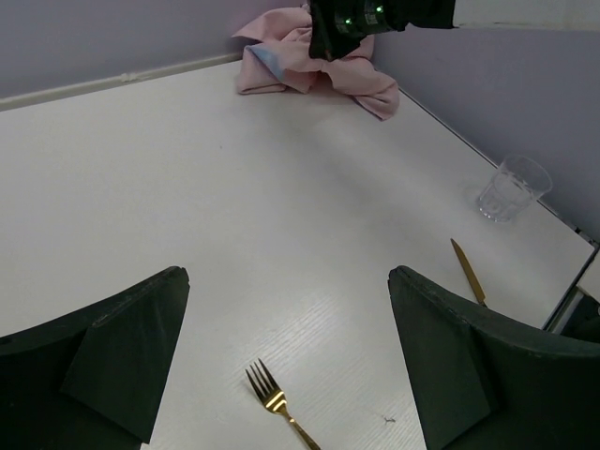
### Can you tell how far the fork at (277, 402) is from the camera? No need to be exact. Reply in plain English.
The z-distance from the camera to the fork at (277, 402) is 38 centimetres.

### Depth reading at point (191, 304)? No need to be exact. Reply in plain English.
The distance between the lens and point (191, 304) is 41 centimetres.

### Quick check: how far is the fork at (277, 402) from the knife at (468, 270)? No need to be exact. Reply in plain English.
Taking depth into account, the fork at (277, 402) and the knife at (468, 270) are 34 centimetres apart.

